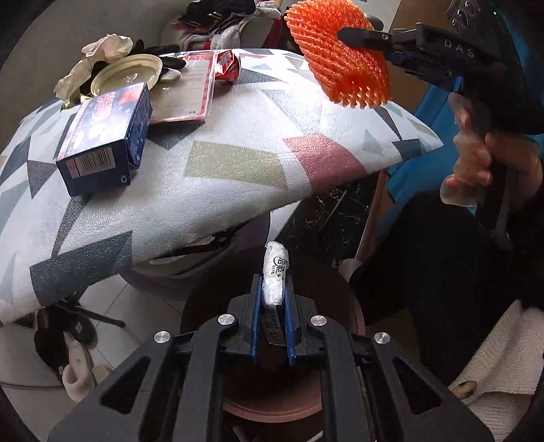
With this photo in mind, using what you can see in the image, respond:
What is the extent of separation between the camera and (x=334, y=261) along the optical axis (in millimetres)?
716

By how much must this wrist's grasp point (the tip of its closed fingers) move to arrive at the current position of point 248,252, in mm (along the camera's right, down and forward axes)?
(-32, 4, 170)

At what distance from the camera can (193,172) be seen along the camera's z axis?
159 millimetres

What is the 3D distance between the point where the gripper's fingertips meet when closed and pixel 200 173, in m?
0.101

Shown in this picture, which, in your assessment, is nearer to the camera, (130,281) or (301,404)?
(301,404)

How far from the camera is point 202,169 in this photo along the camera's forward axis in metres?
0.163

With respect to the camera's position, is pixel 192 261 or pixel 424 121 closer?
pixel 192 261

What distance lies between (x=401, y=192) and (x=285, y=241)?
61.2 cm

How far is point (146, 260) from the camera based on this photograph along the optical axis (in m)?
0.126

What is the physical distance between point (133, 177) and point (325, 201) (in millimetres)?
787

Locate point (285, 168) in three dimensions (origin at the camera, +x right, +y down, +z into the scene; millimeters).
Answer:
(13, -51, 180)

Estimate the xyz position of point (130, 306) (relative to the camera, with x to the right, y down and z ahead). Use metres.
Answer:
(-0.424, 0.241, 0.495)

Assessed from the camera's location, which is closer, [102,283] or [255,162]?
[255,162]

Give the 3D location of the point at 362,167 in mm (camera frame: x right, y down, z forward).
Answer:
(105, -67, 215)

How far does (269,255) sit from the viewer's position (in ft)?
0.424

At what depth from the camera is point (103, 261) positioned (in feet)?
0.365

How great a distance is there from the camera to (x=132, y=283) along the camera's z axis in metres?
0.381

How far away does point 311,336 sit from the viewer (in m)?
0.074

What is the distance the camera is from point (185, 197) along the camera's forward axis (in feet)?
0.478

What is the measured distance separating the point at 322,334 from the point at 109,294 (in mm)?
697

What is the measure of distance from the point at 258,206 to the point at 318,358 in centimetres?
12.1

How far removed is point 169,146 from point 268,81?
23.2 centimetres

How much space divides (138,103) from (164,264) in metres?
0.316

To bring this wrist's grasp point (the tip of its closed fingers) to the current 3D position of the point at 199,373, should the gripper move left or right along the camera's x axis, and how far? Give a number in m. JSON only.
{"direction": "left", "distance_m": 0.022}

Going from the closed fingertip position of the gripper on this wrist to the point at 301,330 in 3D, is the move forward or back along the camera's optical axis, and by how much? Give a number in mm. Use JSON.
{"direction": "back", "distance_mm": 55}

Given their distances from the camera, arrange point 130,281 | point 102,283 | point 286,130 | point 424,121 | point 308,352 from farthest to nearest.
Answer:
point 424,121 > point 102,283 > point 130,281 > point 286,130 > point 308,352

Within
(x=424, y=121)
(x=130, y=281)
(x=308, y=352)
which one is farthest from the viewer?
(x=424, y=121)
